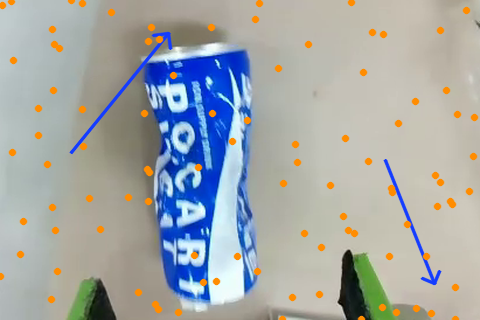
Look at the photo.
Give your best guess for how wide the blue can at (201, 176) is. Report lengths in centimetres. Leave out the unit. 4.7
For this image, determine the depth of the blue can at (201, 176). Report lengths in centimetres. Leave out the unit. 19.7
